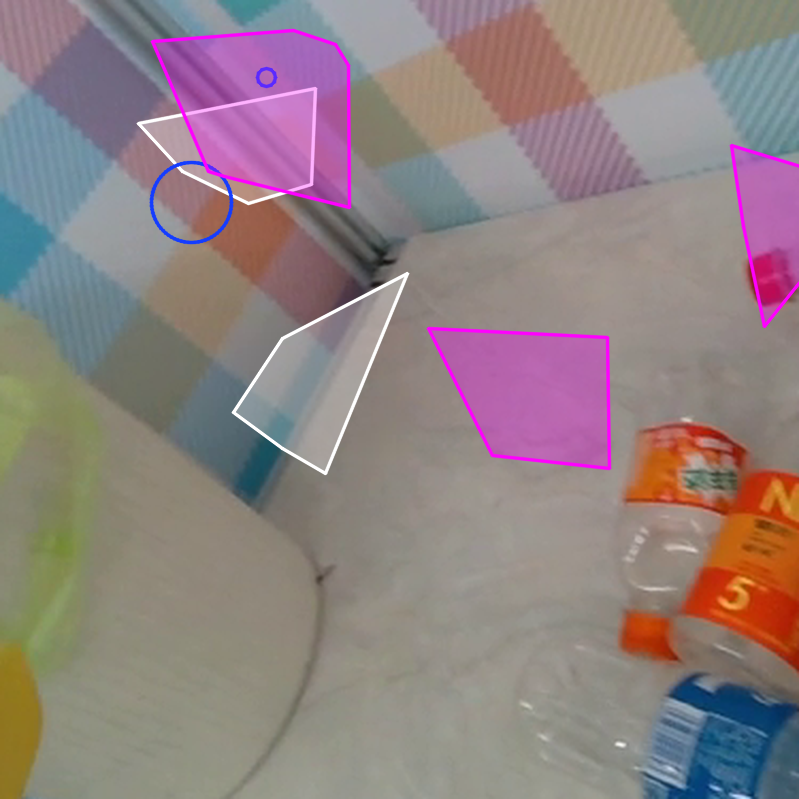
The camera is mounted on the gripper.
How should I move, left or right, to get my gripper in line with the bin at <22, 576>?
Left
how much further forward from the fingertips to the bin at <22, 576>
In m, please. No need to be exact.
Roughly 0.25 m
